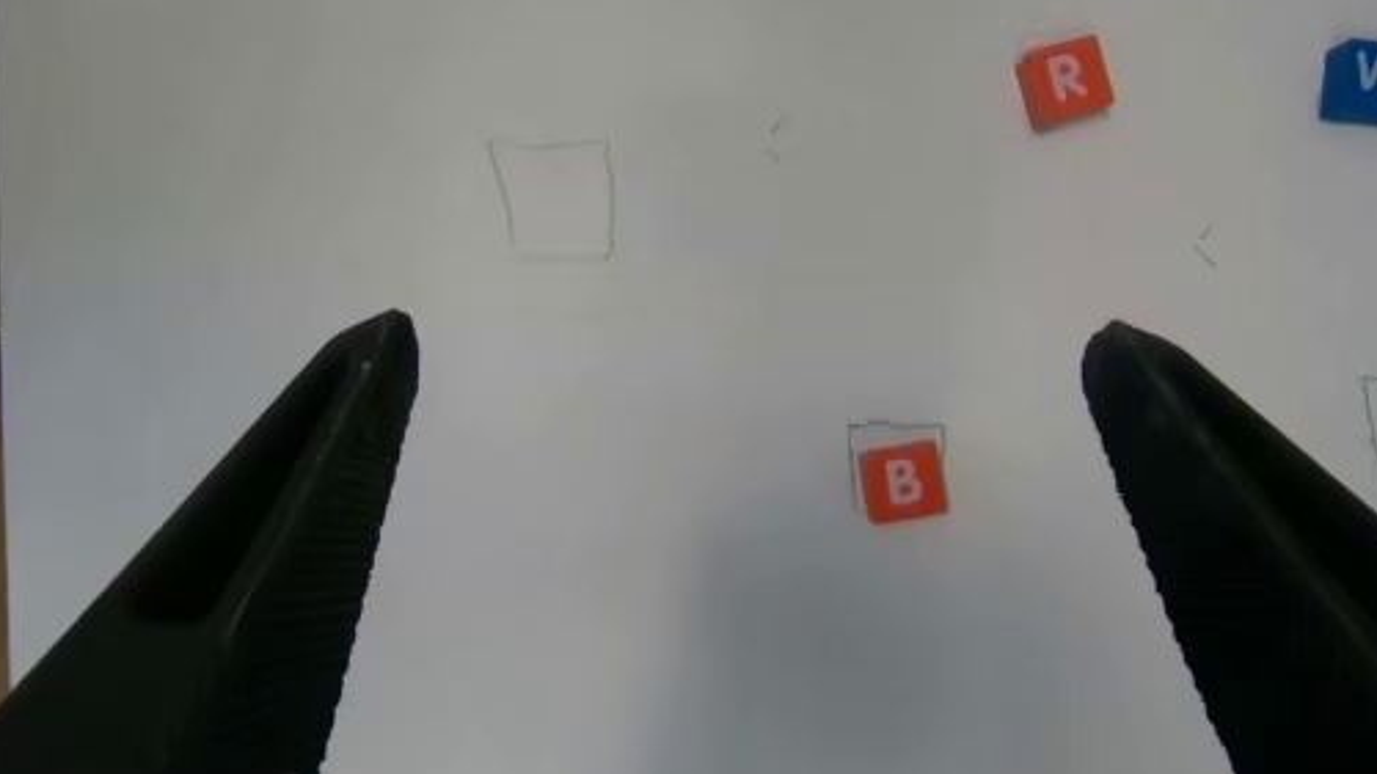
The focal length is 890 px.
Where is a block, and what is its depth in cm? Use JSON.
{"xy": [1372, 70], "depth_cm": 35.4}
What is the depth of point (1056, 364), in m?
0.37
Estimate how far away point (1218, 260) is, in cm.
36.8
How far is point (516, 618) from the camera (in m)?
0.37
